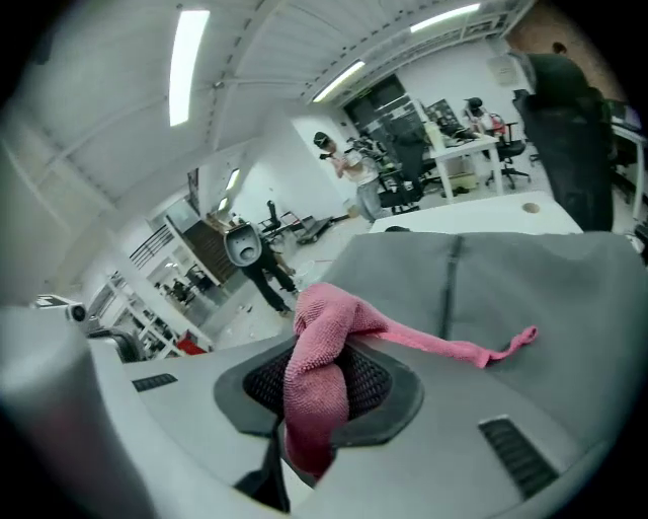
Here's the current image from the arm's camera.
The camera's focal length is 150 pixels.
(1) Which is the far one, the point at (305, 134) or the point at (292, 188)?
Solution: The point at (292, 188), it's more distant.
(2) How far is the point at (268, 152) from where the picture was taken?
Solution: Roughly 3.30 metres from the viewpoint.
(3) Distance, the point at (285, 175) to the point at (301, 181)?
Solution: About 0.52 metres, straight-line.
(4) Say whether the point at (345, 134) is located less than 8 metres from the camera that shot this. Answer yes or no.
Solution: Yes.
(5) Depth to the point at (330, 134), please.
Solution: 3.18 metres, roughly.
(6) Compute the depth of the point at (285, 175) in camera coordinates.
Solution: Roughly 3.57 metres.
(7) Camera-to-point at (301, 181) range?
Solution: Depth: 3.44 metres.
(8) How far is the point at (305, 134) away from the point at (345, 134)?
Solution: approx 1.62 metres
